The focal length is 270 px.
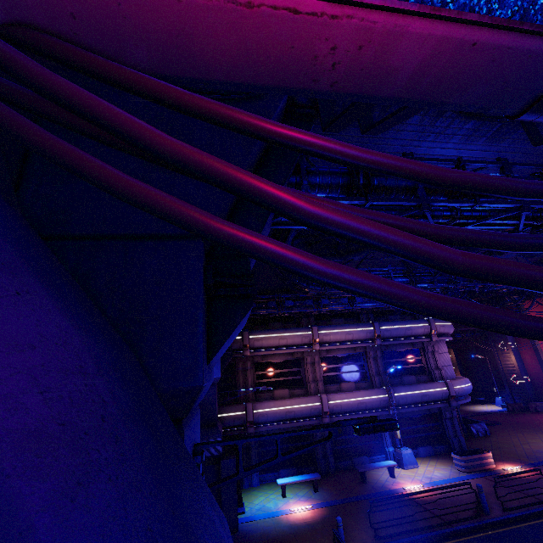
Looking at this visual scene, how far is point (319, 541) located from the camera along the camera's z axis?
1088cm

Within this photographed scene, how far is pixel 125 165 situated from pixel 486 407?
147 ft

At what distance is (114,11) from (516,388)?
148 feet

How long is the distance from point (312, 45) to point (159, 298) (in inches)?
107

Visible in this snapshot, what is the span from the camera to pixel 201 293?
10.6 feet

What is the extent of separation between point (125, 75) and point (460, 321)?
2004 mm

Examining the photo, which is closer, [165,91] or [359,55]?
[165,91]

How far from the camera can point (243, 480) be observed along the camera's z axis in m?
16.6

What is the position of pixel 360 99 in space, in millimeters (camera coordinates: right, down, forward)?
(634, -1228, 1940)

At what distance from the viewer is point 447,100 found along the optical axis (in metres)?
2.00

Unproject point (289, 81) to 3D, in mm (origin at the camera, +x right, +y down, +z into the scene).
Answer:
(118, -1231, 1763)

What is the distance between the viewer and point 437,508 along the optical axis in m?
11.3

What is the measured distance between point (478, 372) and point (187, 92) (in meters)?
48.6

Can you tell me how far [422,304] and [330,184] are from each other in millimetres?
4846

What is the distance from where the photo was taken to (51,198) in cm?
335

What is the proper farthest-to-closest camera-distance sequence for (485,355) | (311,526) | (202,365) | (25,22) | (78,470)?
(485,355) → (311,526) → (202,365) → (25,22) → (78,470)

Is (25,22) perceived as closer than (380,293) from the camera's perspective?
No

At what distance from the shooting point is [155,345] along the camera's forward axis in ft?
9.70

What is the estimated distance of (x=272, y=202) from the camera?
1108 mm

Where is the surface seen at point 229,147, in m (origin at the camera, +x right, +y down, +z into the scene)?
(-0.63, -1.87, 4.08)

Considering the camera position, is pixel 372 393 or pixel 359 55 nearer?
pixel 359 55

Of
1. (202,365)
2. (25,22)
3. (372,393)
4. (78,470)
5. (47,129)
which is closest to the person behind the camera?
(78,470)

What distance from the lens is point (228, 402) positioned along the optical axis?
60.1 feet
